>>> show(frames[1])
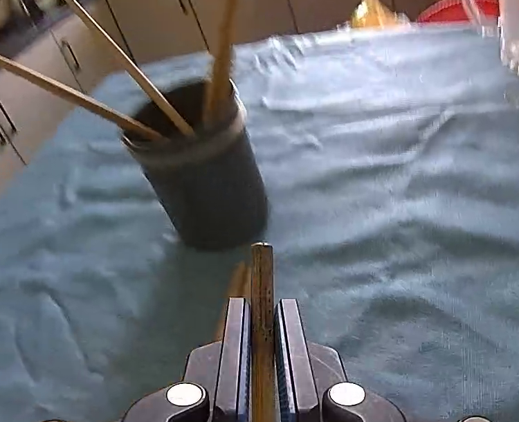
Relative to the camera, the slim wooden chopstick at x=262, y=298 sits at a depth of 12.1 centimeters.
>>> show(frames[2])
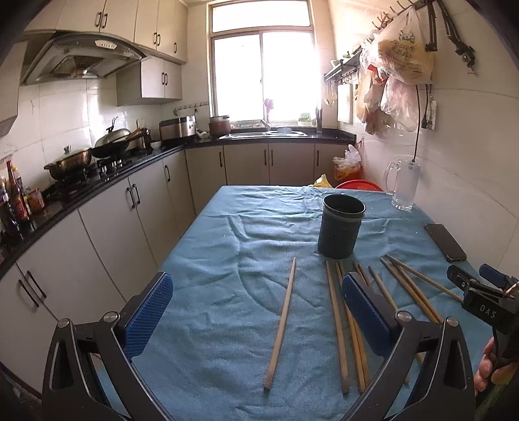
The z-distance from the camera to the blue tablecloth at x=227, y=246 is 39.9 centimeters.
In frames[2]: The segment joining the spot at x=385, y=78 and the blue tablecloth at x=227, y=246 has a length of 97.1 centimeters.
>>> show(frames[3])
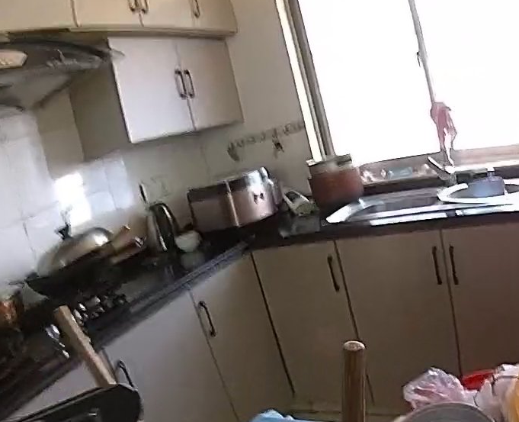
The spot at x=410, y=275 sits 146.3 centimeters from the camera.
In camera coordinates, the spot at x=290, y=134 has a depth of 218.7 centimeters.
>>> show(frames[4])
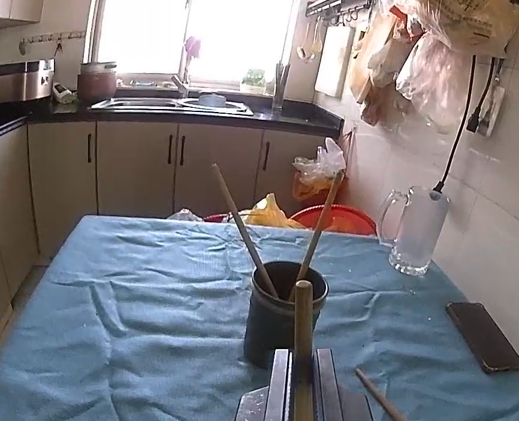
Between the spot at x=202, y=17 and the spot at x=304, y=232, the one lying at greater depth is the spot at x=202, y=17.
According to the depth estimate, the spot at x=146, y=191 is 162.3 centimeters from the camera.
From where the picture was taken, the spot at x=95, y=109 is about 152.3 centimeters away.
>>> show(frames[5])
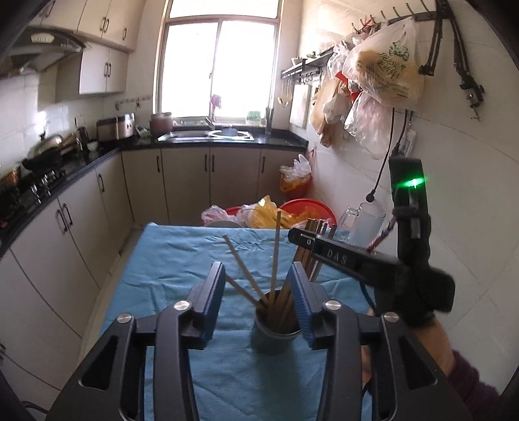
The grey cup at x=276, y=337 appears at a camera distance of 23.6 centimeters.
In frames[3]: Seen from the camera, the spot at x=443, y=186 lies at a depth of 176.2 centimeters.
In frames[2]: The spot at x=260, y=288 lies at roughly 30.2 centimeters from the camera.
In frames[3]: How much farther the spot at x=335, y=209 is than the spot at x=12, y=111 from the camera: 33.5 centimeters.
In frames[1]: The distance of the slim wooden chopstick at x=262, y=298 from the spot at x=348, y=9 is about 146.7 centimeters.
